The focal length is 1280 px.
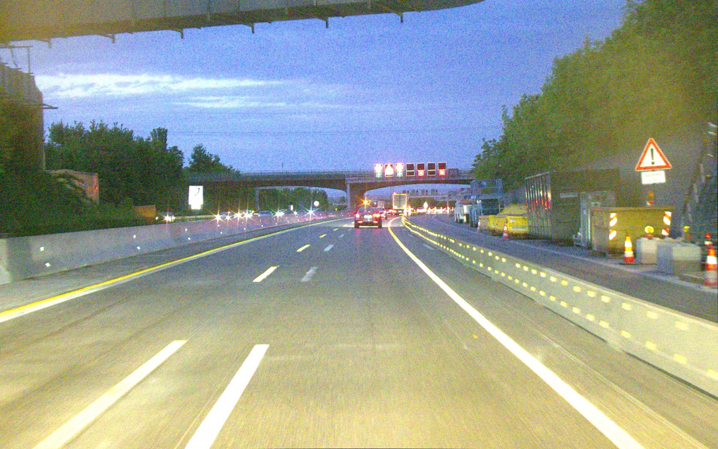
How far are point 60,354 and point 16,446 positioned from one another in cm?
493

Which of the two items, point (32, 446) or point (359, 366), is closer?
point (32, 446)

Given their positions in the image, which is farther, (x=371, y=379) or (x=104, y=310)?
(x=104, y=310)

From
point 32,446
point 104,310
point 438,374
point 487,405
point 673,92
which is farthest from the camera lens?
point 673,92

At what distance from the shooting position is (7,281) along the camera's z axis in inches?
903

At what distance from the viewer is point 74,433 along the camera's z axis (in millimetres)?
8539

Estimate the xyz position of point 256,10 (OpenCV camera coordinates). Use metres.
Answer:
(-1.85, -3.82, 23.56)

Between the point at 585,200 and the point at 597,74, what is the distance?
27.1 meters

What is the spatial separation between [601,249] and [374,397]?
27.9 meters

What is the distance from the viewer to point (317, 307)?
18.7 metres

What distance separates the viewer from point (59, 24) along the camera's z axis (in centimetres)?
2482

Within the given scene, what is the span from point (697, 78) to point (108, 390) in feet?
124

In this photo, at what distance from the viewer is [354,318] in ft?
55.9

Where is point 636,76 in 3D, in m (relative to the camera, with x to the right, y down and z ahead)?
(12.24, -6.21, 55.99)

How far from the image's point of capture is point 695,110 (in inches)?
1607

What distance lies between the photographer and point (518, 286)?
23.4m

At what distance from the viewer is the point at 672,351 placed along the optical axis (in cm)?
1146

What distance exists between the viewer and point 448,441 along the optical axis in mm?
8254

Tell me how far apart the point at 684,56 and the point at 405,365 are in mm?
34010

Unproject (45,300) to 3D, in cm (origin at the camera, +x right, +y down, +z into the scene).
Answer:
(-484, 124, 1993)

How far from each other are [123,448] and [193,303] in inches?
446

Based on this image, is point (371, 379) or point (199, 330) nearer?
point (371, 379)

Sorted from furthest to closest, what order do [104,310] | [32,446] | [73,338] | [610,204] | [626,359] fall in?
[610,204] → [104,310] → [73,338] → [626,359] → [32,446]
